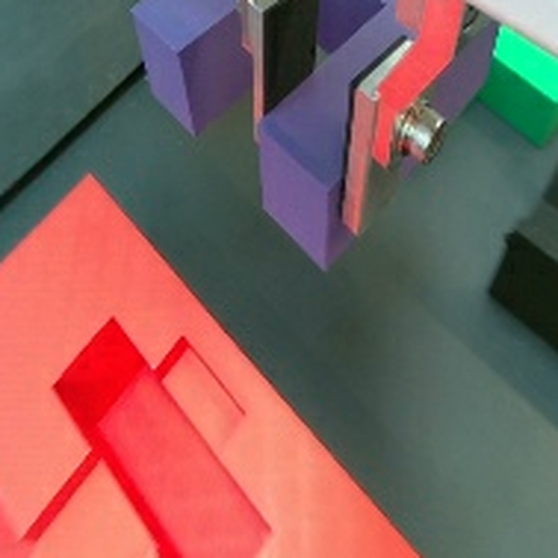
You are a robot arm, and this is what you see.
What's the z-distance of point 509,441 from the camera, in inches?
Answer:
8.9
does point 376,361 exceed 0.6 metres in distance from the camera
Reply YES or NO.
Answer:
NO
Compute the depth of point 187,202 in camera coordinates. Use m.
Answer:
0.305
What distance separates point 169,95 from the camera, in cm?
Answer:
18.1
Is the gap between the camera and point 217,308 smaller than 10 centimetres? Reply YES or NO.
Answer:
NO
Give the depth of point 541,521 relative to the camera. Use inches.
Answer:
8.3
